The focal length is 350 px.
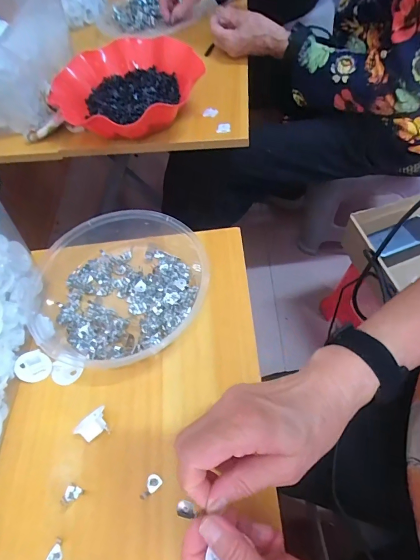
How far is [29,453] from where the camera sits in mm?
329

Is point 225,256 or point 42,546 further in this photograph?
point 225,256

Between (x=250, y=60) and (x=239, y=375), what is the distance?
0.562m

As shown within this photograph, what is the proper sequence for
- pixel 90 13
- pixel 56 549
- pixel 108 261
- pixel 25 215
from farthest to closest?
1. pixel 25 215
2. pixel 90 13
3. pixel 108 261
4. pixel 56 549

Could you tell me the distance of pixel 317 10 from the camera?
3.987 feet

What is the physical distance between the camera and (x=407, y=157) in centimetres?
66.1

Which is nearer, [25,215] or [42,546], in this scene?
[42,546]

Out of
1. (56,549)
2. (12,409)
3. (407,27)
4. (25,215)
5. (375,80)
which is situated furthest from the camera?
(25,215)

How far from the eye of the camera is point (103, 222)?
413mm

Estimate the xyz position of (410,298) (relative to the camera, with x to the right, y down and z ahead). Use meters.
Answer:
(0.166, 0.016, 0.294)

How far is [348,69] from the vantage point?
557mm

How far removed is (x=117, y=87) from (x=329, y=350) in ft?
1.762

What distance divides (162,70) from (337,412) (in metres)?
0.579

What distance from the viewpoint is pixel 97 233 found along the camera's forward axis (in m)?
0.424

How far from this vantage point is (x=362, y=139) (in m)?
0.632

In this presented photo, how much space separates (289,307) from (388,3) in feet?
2.093

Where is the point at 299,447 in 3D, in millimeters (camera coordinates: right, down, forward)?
(58, 108, 230)

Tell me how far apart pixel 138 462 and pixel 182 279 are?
18.1cm

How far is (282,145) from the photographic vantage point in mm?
648

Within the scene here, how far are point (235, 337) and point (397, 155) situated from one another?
1.672 ft

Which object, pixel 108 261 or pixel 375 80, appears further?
pixel 375 80

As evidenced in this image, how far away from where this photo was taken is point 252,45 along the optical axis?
60.4 cm

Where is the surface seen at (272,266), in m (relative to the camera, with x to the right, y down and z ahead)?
(0.176, -0.037, 0.991)
